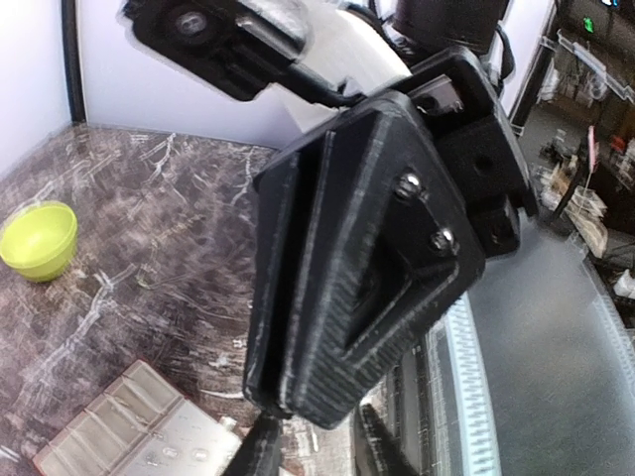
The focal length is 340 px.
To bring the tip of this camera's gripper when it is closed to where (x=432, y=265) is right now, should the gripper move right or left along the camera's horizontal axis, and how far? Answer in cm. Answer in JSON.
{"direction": "right", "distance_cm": 3.6}

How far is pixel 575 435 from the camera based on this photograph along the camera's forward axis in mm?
287

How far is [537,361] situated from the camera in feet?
1.216

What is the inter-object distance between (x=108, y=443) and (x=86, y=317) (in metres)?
0.155

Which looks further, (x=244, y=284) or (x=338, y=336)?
(x=244, y=284)

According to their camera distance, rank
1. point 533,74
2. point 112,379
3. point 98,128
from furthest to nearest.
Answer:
point 98,128, point 533,74, point 112,379

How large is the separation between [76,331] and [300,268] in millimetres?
347

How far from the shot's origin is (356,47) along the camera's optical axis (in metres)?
0.101

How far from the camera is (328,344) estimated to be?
0.233 feet

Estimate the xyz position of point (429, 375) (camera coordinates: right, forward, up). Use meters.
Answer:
(0.133, 0.343, -0.151)

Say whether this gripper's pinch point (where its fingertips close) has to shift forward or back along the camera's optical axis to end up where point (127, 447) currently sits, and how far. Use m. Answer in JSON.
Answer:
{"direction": "forward", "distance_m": 0.124}

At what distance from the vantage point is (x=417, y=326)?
0.283ft

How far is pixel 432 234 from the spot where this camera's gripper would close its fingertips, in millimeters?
65

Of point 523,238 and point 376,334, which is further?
point 523,238

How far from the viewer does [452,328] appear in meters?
0.395

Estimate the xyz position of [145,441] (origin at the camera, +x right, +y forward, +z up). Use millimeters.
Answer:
(-136, 225, -168)

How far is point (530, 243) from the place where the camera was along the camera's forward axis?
57.8 cm

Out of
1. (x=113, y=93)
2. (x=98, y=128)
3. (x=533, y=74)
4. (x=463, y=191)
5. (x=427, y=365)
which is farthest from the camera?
(x=113, y=93)

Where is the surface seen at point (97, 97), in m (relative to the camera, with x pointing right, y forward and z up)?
(-0.525, 0.683, 0.351)

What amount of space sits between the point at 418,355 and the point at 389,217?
1.038ft

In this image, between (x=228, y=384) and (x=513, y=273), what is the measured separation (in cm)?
47.2

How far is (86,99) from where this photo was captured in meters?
0.685

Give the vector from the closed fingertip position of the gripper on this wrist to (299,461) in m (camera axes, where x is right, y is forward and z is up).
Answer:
(-0.011, 0.166, -0.143)

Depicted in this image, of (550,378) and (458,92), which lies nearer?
(458,92)

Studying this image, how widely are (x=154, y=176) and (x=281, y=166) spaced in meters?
0.493

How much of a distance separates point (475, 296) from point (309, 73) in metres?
0.443

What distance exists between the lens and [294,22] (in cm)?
8.6
